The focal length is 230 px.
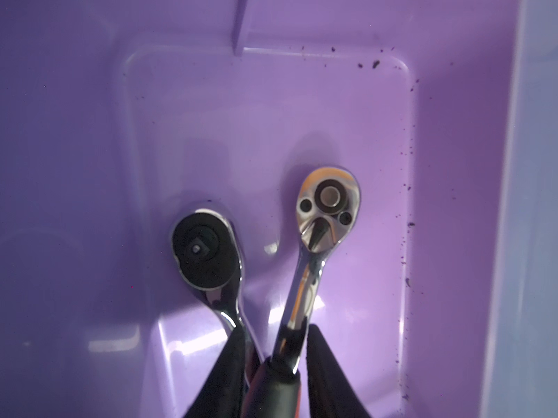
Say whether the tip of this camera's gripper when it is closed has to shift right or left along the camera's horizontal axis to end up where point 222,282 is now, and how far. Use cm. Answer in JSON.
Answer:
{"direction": "left", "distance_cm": 2.0}

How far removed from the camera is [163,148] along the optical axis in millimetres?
94

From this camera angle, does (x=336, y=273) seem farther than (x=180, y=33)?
Yes

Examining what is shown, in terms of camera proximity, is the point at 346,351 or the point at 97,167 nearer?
the point at 97,167

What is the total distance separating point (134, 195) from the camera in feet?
0.308

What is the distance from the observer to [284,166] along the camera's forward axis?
0.362ft

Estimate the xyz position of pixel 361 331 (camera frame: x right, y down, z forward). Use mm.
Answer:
(49, 68, 141)

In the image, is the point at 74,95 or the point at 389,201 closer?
the point at 74,95

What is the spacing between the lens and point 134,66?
0.280 feet

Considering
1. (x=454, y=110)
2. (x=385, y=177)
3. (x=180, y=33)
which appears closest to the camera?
(x=180, y=33)

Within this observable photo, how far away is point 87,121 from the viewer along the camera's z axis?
8.6 cm

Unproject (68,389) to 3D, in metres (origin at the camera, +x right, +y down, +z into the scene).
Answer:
(-0.091, 0.073, 0.101)

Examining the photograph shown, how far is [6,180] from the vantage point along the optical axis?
0.083m

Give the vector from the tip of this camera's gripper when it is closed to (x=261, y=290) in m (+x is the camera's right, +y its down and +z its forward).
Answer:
(-0.007, -0.011, 0.023)

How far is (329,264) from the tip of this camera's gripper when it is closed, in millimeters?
48

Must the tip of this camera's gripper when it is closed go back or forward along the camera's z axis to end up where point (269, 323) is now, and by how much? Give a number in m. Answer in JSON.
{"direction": "forward", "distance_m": 0.027}

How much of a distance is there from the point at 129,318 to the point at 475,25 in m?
0.176

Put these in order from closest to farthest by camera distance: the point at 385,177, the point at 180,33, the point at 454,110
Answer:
the point at 180,33
the point at 454,110
the point at 385,177

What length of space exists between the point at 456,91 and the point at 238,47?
9.7cm

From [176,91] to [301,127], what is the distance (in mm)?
55

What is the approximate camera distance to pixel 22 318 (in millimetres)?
92

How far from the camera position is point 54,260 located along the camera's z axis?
9.2 centimetres

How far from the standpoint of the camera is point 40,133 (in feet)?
0.273

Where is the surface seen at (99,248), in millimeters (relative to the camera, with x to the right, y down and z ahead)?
(-73, 15, 95)

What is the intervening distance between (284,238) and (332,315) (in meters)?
0.053

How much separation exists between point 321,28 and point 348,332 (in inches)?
5.64

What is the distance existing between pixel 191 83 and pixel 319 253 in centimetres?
8.4
